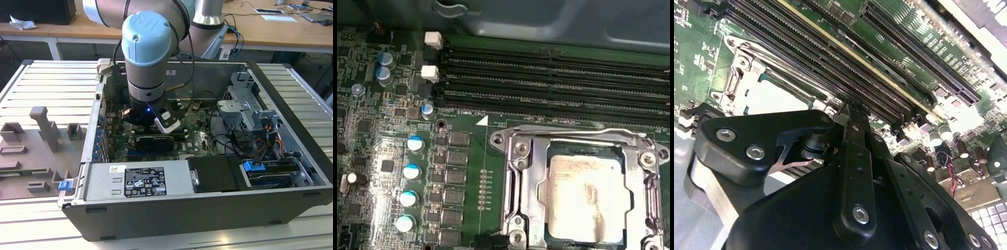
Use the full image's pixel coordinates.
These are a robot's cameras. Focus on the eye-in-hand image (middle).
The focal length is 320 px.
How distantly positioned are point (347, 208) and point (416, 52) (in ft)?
0.312

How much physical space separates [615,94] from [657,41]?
41 mm

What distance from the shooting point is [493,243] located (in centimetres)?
14.7

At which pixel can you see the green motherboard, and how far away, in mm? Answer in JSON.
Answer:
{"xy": [377, 132], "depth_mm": 170}

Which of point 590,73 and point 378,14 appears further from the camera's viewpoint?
point 590,73

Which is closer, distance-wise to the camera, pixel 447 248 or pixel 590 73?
pixel 447 248

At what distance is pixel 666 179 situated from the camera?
18.6 centimetres

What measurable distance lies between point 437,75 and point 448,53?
19 mm

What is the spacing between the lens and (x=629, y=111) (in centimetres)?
19.1

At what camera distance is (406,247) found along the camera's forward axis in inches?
6.19

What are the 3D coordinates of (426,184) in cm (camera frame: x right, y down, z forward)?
(-4.1, 3.2, 16.6)

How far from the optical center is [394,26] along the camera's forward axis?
185 mm

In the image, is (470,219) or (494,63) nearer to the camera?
(470,219)

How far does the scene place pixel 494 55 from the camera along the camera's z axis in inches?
7.35

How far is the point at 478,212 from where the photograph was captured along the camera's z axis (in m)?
0.166

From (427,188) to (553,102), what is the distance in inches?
3.37

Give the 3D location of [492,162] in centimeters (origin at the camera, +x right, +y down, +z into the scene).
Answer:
(-0.6, 2.0, 17.4)

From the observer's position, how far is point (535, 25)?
189mm
